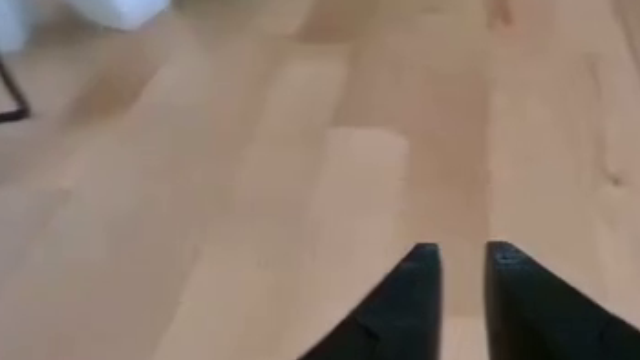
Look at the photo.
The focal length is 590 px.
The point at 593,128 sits 12.7 inches from the camera.
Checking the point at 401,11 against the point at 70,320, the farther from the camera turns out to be the point at 401,11.
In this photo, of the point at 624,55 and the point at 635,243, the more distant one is the point at 624,55.
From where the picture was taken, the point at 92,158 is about 14.8 inches away.
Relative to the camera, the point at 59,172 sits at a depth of 14.6 inches.
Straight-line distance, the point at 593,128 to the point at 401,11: 7.6 inches.
